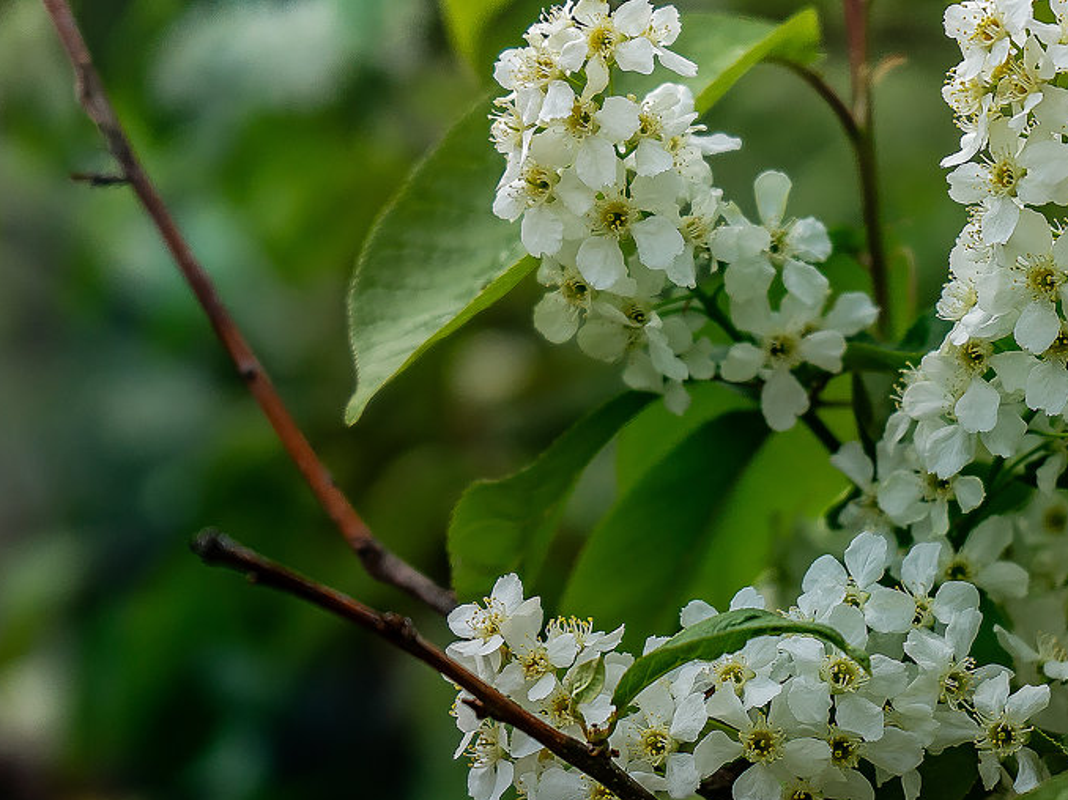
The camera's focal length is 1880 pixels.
Pick the nearer of the green leaf at [433, 259] and the thin branch fork at [572, 751].
Answer: thin branch fork
